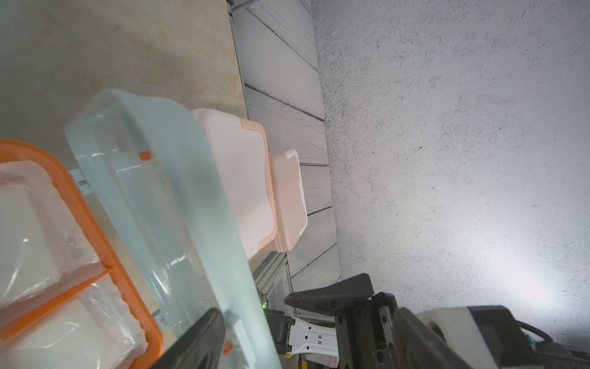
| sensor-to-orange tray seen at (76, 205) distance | 16.7 centimeters |
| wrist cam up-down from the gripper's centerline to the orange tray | 0.6 centimeters up |
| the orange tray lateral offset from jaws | 18.3 centimeters to the left |
